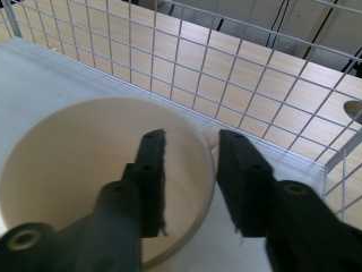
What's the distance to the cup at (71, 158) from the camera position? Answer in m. 0.125m or so.
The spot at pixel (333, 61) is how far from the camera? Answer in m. I'd say 1.432m.
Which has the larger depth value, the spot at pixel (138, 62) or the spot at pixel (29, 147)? The spot at pixel (138, 62).
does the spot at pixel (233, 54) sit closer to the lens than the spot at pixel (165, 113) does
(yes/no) no
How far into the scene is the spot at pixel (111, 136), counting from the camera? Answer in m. 0.132m.
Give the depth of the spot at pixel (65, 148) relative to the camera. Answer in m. Roughly 0.126m.
